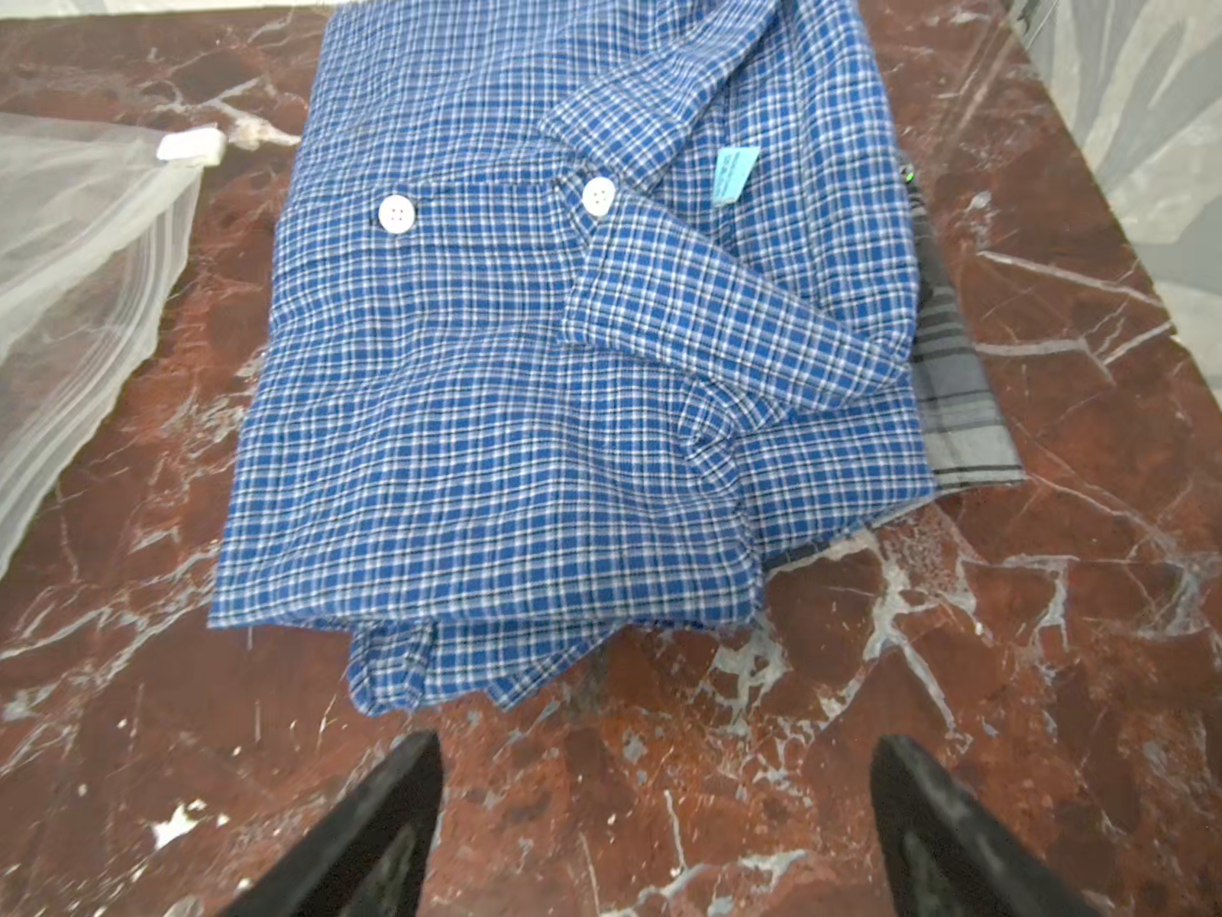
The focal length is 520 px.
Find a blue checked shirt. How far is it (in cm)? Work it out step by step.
Position in the image: (570, 409)
Endpoints: (267, 356), (906, 356)
Size in the image = 906 - 267 = 639 px
Real size ≈ 23.0 cm
Depth = focal length · real size / size in the image = 520 · 23.0 / 639 = 18.7 cm
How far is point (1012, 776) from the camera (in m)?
0.170
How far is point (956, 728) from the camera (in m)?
0.174
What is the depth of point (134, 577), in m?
0.187
